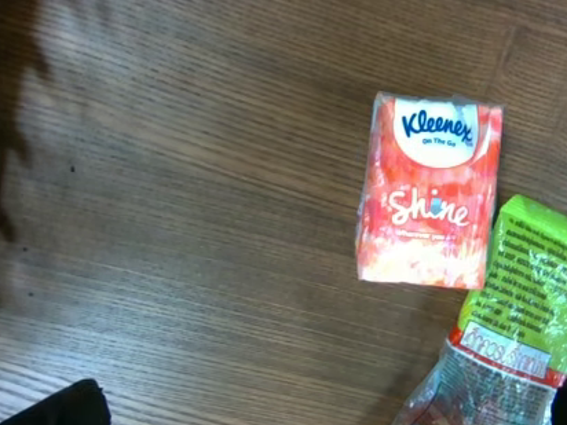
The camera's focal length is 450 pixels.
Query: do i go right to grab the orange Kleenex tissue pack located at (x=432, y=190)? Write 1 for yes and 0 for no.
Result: 1
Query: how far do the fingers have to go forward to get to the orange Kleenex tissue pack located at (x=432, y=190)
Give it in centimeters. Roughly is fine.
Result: 10
